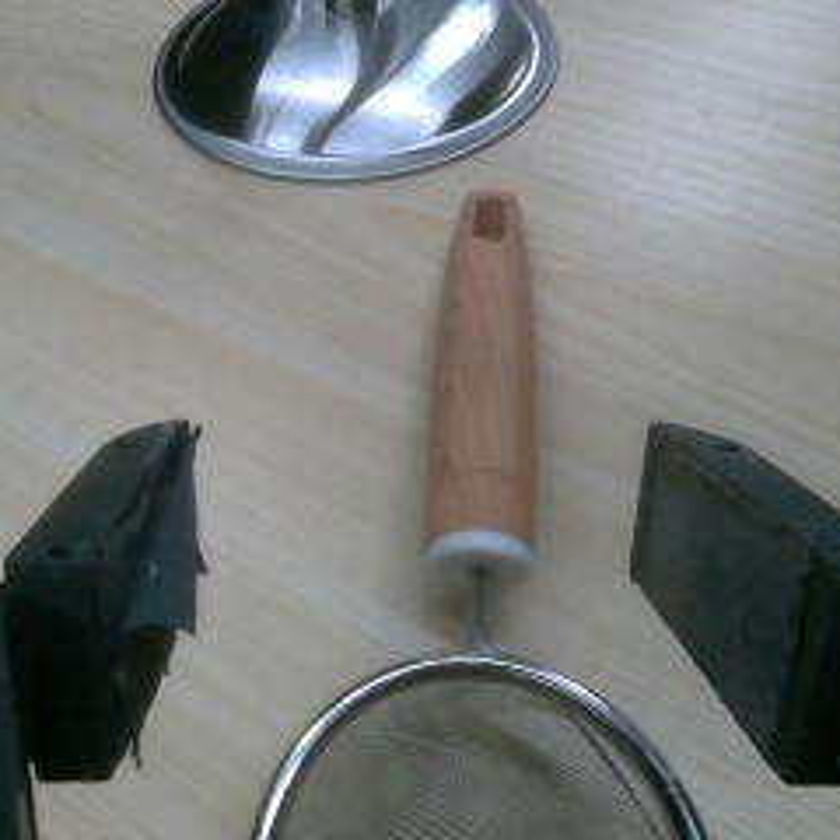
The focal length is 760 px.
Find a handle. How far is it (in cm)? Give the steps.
Pixel: (484, 428)
Edges: (435, 384), (533, 384)
Size in the image = 533 - 435 = 98 px
Physical size ≈ 2.3 cm
Distance = focal length × physical size / size in the image = 760 × 2.3 / 98 = 17.8 cm
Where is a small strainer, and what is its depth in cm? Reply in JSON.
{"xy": [467, 747], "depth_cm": 14.6}
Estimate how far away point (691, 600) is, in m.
0.09
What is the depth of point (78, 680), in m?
0.07
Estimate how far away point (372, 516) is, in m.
0.18
